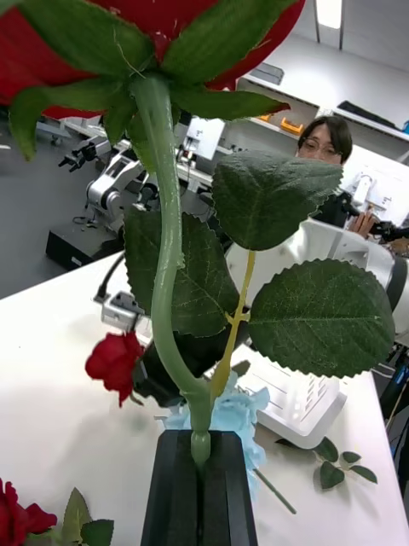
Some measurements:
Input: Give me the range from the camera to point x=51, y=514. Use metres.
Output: 0.31 metres
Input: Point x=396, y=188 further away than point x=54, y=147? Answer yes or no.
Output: no
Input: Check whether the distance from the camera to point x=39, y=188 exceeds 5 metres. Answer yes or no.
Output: no
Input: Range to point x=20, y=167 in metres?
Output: 3.68 metres
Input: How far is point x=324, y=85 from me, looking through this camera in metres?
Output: 4.86 metres
